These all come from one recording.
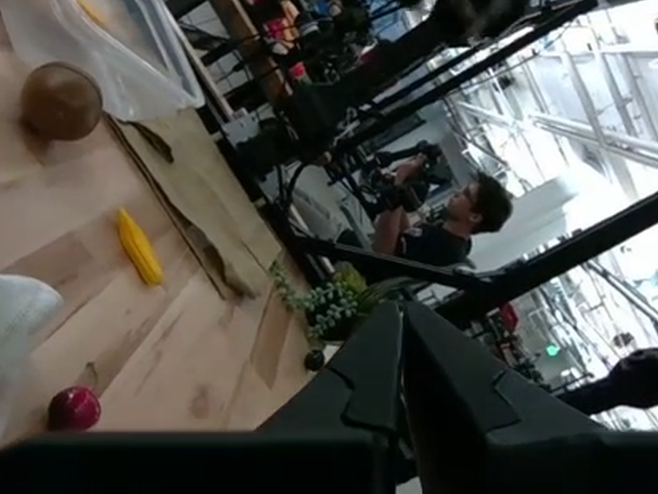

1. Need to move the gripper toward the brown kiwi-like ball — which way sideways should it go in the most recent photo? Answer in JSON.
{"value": "left"}
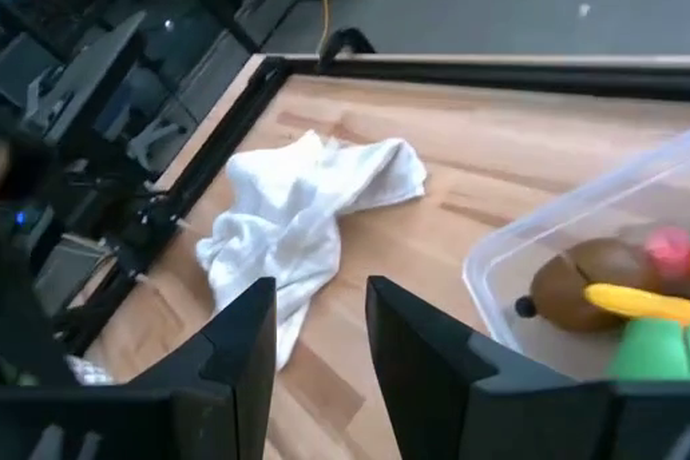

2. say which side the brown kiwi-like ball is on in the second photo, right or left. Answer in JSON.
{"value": "right"}
